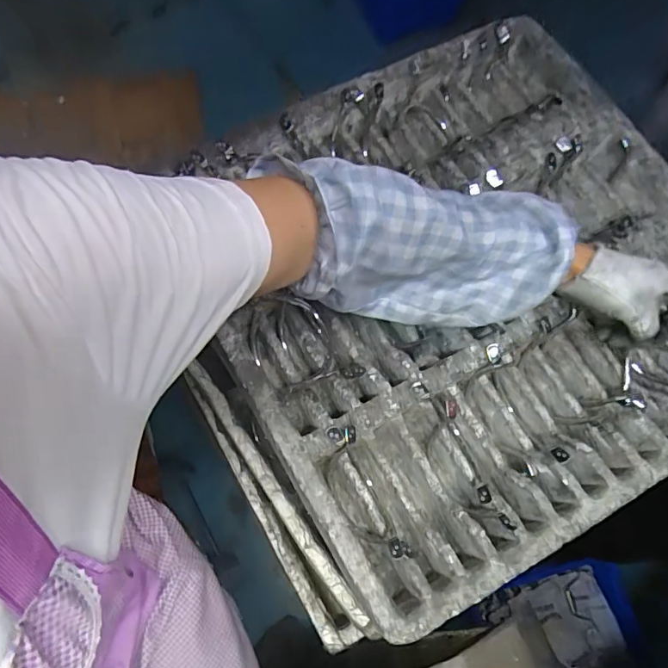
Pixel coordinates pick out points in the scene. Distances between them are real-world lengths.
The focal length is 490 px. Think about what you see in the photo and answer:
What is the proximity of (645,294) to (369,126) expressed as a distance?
375 millimetres

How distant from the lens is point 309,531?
57.5cm

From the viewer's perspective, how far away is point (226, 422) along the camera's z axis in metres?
0.626

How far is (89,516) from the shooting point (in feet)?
0.829

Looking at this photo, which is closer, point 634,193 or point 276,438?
point 276,438

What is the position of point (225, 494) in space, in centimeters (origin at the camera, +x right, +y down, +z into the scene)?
(-29.5, 43.9, 125.2)

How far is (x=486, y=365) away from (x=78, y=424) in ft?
1.262

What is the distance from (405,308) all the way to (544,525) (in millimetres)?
235

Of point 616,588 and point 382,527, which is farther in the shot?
point 616,588

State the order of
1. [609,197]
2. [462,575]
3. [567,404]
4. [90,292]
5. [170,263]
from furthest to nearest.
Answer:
[609,197], [567,404], [462,575], [170,263], [90,292]

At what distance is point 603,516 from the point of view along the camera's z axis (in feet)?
1.430

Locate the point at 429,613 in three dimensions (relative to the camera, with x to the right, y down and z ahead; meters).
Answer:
(0.080, 0.239, 0.388)

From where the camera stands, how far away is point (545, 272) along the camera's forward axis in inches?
17.64

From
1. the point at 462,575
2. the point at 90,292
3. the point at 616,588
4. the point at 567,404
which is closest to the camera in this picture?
the point at 90,292

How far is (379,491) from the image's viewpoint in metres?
0.481

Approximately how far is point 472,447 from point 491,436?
34 mm

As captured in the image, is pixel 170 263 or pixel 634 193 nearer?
pixel 170 263

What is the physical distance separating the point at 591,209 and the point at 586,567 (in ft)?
3.013

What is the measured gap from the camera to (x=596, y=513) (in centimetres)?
43.7

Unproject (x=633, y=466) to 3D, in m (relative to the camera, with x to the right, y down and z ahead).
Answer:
(0.281, 0.129, 0.462)

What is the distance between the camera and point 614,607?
1.086 meters

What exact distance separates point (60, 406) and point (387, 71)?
1.849 feet

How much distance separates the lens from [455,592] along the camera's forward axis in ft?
1.304
